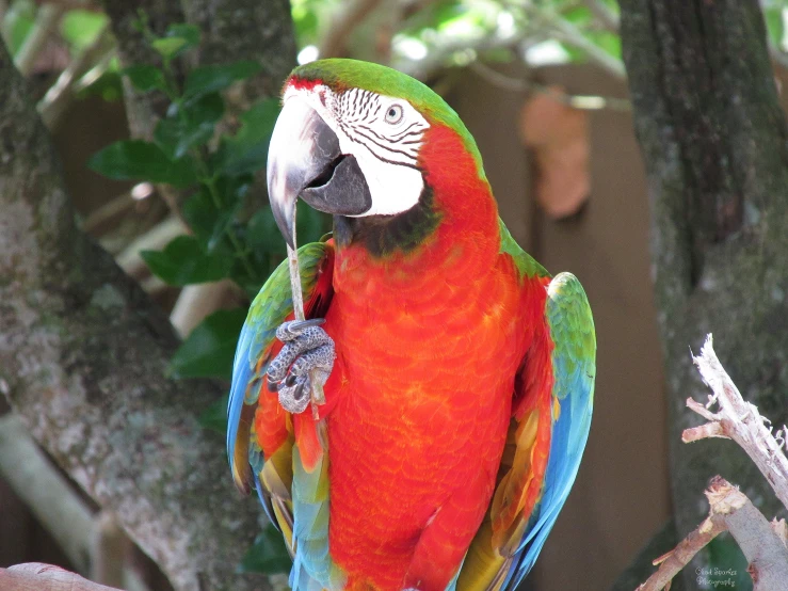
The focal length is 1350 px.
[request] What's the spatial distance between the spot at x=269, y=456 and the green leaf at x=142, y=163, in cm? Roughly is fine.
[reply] 24 centimeters
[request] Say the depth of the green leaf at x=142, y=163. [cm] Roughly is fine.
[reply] 99 centimeters
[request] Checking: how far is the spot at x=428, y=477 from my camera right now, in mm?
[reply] 866 millimeters
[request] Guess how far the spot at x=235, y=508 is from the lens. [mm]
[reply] 1012 millimeters
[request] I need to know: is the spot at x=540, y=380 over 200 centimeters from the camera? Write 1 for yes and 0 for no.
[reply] 0
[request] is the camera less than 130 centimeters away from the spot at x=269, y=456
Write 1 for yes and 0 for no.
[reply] 1
